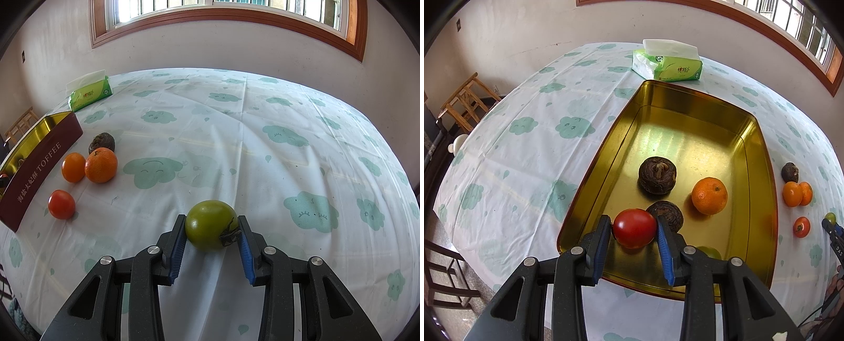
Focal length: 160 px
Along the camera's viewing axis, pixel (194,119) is 23 centimetres out.
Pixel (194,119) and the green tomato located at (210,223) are 18 centimetres apart.
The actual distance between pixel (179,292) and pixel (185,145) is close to 16 centimetres.
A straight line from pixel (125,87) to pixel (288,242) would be 53 centimetres long.
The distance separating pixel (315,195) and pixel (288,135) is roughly 11 centimetres.
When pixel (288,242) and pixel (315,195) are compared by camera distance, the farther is pixel (315,195).
